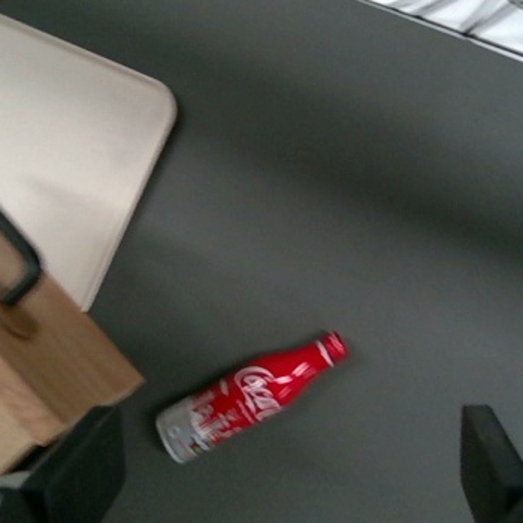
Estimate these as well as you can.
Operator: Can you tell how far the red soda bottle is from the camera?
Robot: Looks like 0.543 m.
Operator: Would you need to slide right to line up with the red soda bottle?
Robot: No.
